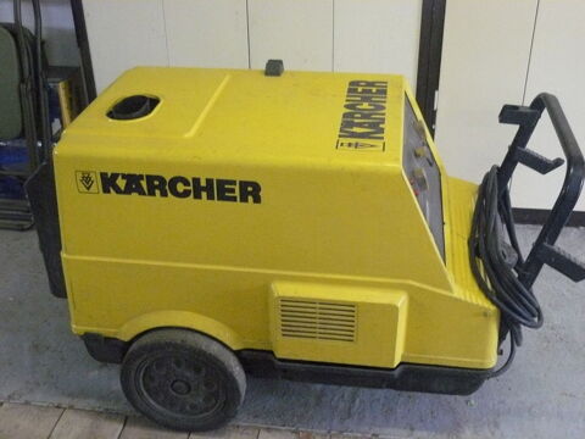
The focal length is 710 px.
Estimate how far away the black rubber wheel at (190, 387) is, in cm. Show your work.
Endpoints: (119, 380), (246, 380)
Real size ≈ 31.7 cm
Size in the image = 246 − 119 = 127 px
Distance from the camera = focal length × real size / size in the image = 710 × 31.7 / 127 = 177.2 cm
